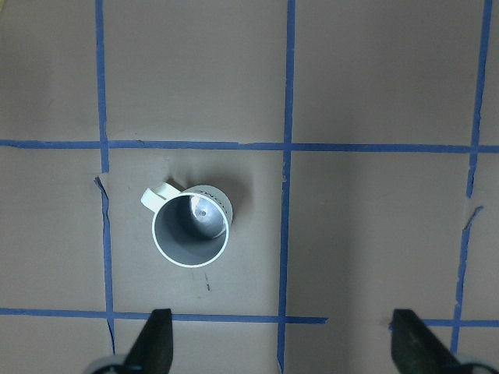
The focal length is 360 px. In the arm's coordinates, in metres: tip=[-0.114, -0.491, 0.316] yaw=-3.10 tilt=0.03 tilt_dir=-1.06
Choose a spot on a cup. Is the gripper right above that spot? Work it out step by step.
Cup: pixel (192, 218)
Where the gripper would land: (266, 210)
Gap right in the image ≈ -0.100 m
Gap up in the image ≈ -0.009 m
Image right, in the arm's axes = (cos(yaw), sin(yaw)) = (cos(-3.10), sin(-3.10)) = (-0.999, -0.042)
Image up, in the arm's axes = (-sin(yaw), cos(yaw)) = (0.042, -0.999)
Move = gap right * image right + gap up * image up = -0.100 * (-0.999, -0.042) + (-0.009) * (0.042, -0.999) = (0.100, 0.013) m
New position = tip + move = (-0.114, -0.491) + (0.100, 0.013) = (-0.014, -0.478) m
Length of the move = sqrt(0.100^2 + 0.013^2) = 0.101 m
Lined up (within 0.02 m)? 0.101 >= 0.02, so no
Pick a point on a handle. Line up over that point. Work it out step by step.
Handle: pixel (154, 196)
Where the gripper would land: (266, 210)
Gap right in the image ≈ -0.126 m
Gap up in the image ≈ 0.030 m
Image right, in the arm's axes = (cos(yaw), sin(yaw)) = (cos(-3.10), sin(-3.10)) = (-0.999, -0.042)
Image up, in the arm's axes = (-sin(yaw), cos(yaw)) = (0.042, -0.999)
Move = gap right * image right + gap up * image up = -0.126 * (-0.999, -0.042) + 0.030 * (0.042, -0.999) = (0.127, -0.025) m
New position = tip + move = (-0.114, -0.491) + (0.127, -0.025) = (0.013, -0.516) m
Length of the move = sqrt(0.127^2 + (-0.025)^2) = 0.129 m
Lined up before the move (within 0.02 m)? 0.129 >= 0.02, so no
